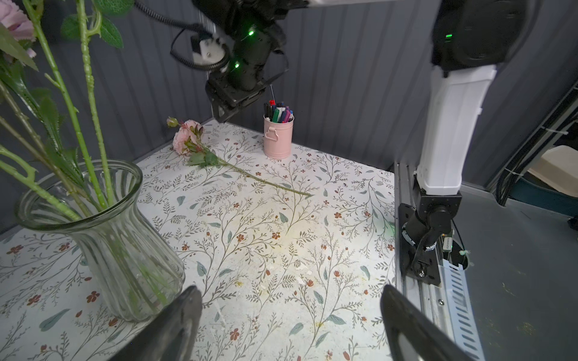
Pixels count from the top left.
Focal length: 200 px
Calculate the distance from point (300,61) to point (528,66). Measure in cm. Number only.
56.5
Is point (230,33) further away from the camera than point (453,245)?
No
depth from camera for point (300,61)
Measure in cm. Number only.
65.1
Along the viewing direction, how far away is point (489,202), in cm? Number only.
59.0
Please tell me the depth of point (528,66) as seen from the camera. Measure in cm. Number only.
47.5
